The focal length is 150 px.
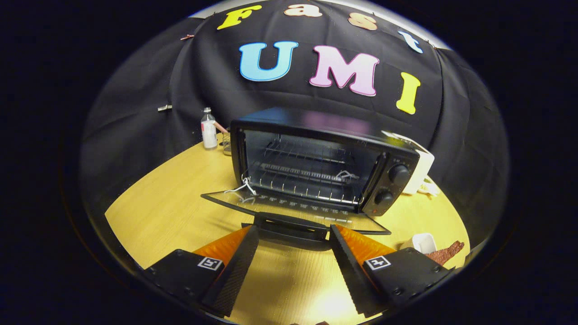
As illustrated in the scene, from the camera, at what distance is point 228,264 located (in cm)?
6.8

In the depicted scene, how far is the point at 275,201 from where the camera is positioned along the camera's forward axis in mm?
305

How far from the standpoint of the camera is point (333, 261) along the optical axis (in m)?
0.187

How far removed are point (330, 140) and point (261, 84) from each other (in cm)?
65.4

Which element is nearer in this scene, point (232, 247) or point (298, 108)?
point (232, 247)

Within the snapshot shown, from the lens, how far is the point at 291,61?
549 mm

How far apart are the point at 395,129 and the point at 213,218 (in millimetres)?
947

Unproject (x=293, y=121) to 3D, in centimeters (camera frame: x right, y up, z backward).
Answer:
(0.0, 8.6, -22.7)

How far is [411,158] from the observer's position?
184 mm

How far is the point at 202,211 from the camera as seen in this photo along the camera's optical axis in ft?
0.841

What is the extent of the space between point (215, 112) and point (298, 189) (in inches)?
28.61

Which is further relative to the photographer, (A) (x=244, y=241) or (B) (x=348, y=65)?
(B) (x=348, y=65)

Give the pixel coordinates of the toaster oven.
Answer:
[325, 158]

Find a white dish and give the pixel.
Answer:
(422, 243)

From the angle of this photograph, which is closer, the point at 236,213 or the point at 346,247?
the point at 346,247

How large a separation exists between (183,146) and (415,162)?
105.3 centimetres

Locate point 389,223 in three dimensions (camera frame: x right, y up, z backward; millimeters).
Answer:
(216, -141, -259)

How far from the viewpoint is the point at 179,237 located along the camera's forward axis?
7.34 inches

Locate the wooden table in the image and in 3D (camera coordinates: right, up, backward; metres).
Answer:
(171, 203), at (-0.295, -0.098, -0.256)

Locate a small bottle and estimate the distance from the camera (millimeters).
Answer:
(208, 130), 461 millimeters

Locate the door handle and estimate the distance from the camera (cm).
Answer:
(291, 228), 14.5 cm

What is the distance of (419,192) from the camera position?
1.181 ft
